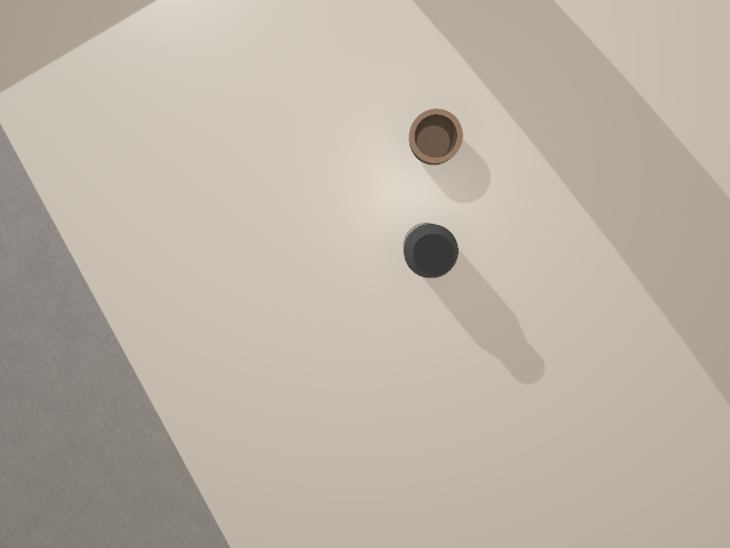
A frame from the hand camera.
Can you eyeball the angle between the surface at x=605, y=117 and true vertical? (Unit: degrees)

90

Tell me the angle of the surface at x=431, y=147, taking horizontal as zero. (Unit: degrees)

0

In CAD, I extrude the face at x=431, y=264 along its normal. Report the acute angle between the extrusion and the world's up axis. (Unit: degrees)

0

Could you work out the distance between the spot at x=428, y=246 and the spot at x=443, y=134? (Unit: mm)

164

